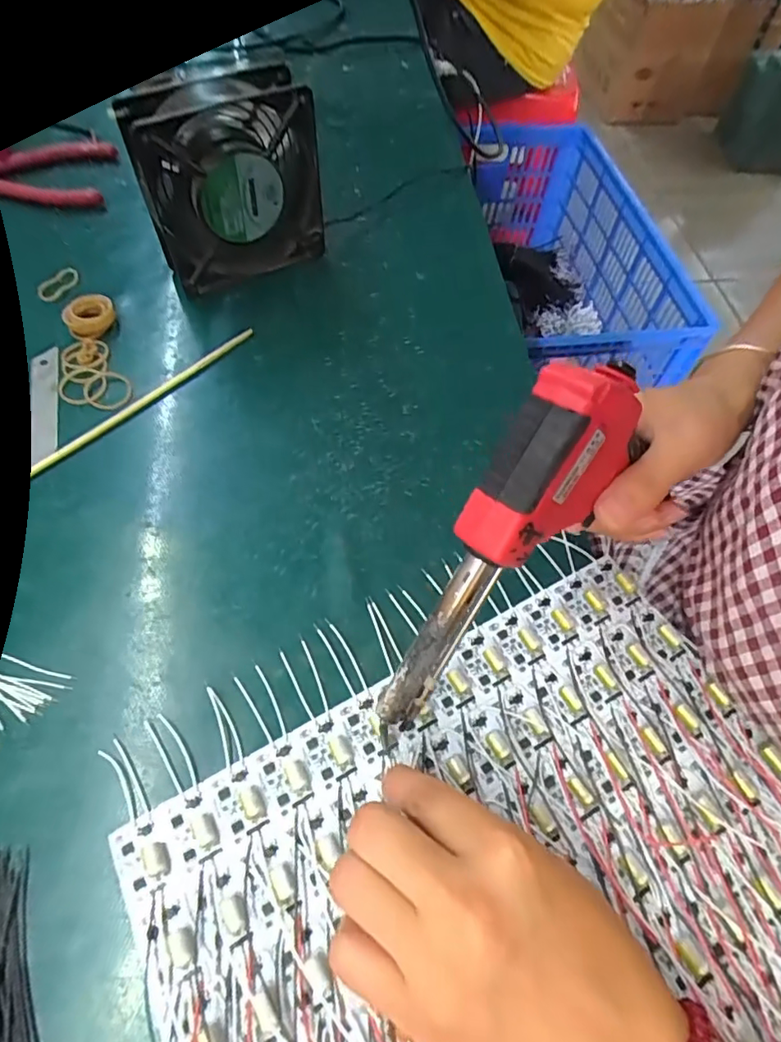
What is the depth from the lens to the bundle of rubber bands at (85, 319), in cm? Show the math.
Opposite edges: (61, 316), (116, 316)
Actual span across the line of sight ≈ 4.1 cm
Apparent span = 116 - 61 = 55 px
Focal length ≈ 560 px
Distance from the camera = focal length × actual span / apparent span = 560 × 4.1 / 55 = 41.7 cm
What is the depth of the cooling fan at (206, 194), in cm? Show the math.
Opposite edges: (166, 75), (234, 283)
Actual span across the line of sight ≈ 15.8 cm
Apparent span = √((234 - 166)² + (283 - 75)²) = 219 px
Distance from the camera = focal length × actual span / apparent span = 560 × 15.8 / 219 = 40.4 cm
